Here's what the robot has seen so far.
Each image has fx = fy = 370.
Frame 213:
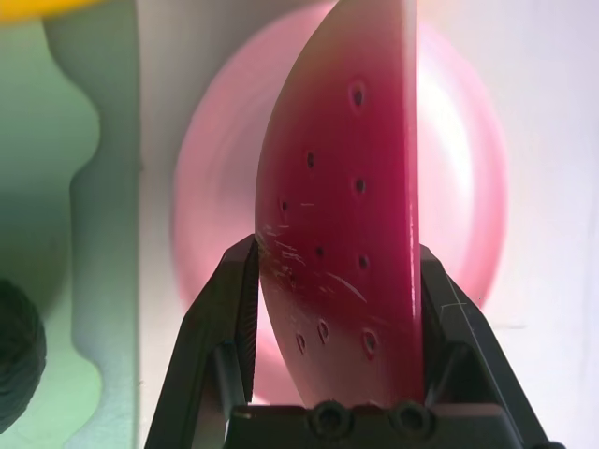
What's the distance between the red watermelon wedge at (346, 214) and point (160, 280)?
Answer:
10.4 centimeters.
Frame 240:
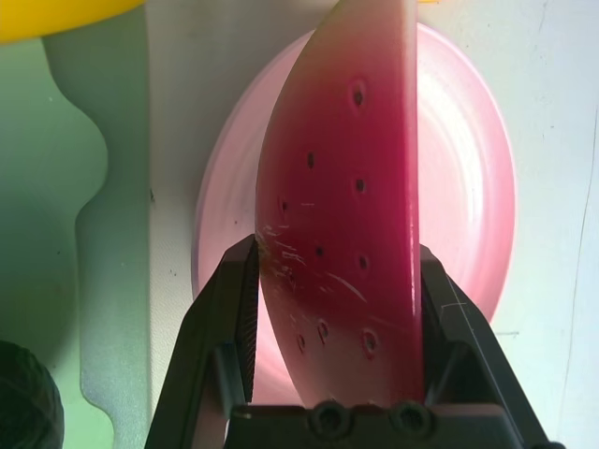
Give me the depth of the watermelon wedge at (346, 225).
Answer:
8.3 centimeters.
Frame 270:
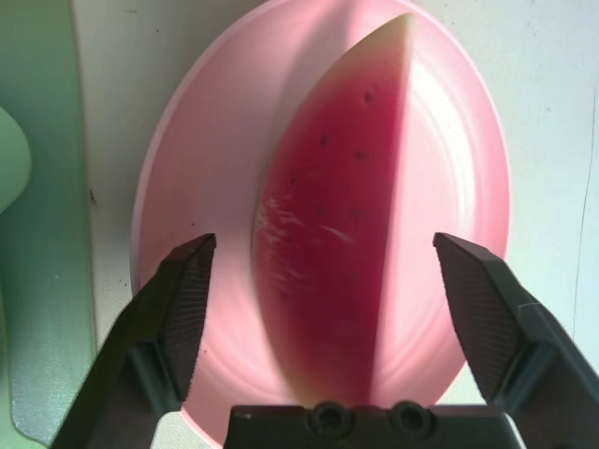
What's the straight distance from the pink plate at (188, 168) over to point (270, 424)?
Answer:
9.3 centimeters.
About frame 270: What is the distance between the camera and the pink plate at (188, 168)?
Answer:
13.1 centimeters.
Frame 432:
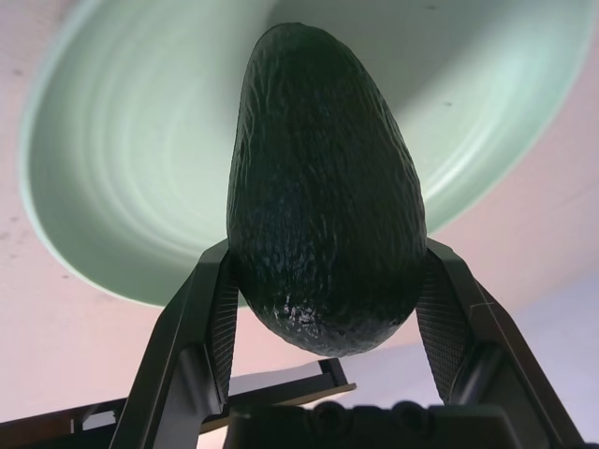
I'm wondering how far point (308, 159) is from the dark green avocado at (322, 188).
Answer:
0.8 centimeters.
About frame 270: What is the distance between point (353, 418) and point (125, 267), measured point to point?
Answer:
9.3 centimeters.
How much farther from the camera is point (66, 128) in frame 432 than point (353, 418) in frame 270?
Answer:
5.4 centimeters.
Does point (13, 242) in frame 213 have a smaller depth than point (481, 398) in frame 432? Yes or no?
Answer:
No.
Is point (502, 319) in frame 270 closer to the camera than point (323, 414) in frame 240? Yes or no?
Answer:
No.
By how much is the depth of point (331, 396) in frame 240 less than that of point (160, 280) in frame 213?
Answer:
5.5 centimeters.
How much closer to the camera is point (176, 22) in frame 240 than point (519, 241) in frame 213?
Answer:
13.7 centimeters.
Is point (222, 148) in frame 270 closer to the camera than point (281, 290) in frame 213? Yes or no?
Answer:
No.
